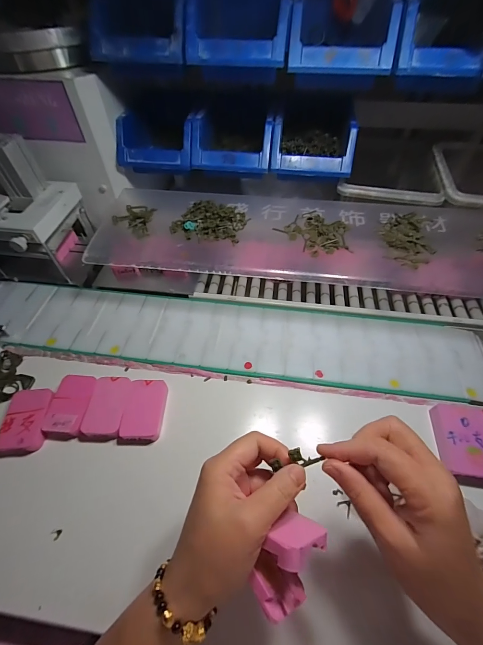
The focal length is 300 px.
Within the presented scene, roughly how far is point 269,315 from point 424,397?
0.231 metres

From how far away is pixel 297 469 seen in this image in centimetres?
22.8

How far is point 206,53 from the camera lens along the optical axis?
0.370m

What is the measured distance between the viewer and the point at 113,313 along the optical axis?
18.16 inches

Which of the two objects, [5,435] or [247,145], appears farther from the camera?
[247,145]

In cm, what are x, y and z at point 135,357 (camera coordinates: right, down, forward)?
(-14.9, 4.9, 41.9)

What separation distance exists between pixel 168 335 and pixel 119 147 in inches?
12.57

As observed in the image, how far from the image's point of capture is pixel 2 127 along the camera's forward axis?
467 millimetres

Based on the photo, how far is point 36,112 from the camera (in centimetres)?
44.1

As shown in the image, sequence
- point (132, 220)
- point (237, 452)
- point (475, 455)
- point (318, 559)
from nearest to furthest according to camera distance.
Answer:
point (237, 452), point (318, 559), point (475, 455), point (132, 220)

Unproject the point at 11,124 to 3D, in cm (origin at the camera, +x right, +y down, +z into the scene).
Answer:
(-35.6, -30.6, 46.2)

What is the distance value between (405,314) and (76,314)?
51.2 cm

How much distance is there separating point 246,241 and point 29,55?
1.363ft

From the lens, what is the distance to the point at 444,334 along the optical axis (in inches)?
17.04

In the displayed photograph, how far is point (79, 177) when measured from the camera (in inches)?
19.79

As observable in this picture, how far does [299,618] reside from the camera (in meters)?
0.263

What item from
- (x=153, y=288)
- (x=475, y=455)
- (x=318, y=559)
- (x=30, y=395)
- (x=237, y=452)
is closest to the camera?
(x=237, y=452)

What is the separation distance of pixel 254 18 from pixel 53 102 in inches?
12.25

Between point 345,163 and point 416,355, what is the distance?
30.0 centimetres

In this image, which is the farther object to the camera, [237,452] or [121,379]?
[121,379]

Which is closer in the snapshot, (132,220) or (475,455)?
(475,455)

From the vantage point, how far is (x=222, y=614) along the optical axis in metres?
0.266

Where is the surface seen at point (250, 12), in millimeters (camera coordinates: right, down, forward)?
(13, -442, 426)
